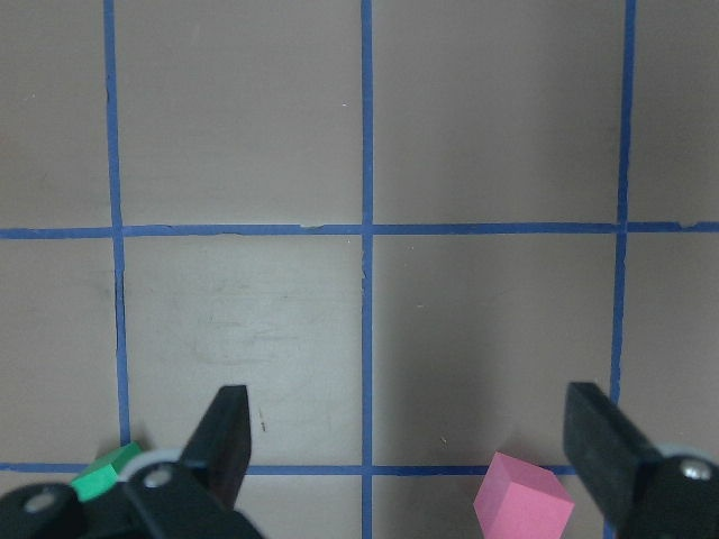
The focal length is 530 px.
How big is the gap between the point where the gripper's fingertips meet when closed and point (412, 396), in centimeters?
35.6

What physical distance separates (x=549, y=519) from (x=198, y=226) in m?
0.405

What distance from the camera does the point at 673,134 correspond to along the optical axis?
1.575ft

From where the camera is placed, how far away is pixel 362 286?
495mm

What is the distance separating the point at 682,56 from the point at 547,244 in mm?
207

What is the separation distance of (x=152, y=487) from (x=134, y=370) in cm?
45.4

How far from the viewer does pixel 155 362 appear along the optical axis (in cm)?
50.4

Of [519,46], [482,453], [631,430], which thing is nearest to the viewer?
[631,430]

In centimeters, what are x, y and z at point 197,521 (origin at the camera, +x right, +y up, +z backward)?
(-2.6, -3.9, -8.0)

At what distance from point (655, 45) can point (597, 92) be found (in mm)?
67

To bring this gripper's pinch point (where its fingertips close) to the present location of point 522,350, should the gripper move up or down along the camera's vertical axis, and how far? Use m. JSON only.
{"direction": "down", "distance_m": 0.040}

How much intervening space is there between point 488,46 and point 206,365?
396 mm

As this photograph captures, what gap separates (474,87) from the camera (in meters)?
0.479

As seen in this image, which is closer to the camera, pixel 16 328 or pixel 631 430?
pixel 631 430

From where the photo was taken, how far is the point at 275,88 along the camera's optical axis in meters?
0.481

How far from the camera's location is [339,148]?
484 mm

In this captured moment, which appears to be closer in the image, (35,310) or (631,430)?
(631,430)

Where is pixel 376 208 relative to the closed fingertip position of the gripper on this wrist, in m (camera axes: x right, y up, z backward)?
(-0.004, 0.094, -0.329)

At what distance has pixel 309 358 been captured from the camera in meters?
0.502

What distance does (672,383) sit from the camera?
49.9 cm

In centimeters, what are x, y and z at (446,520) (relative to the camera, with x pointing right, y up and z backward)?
(7.6, -24.8, -51.3)

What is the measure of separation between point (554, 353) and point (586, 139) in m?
0.201

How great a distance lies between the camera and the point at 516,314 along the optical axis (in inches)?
19.49

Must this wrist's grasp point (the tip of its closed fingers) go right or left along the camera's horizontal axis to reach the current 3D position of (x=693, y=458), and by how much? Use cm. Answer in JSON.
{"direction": "right", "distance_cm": 5.1}

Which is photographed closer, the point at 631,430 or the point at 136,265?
the point at 631,430

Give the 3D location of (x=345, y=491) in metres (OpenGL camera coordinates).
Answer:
(-0.023, -0.218, -0.512)

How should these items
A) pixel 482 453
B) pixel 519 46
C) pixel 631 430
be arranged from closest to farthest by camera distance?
1. pixel 631 430
2. pixel 519 46
3. pixel 482 453
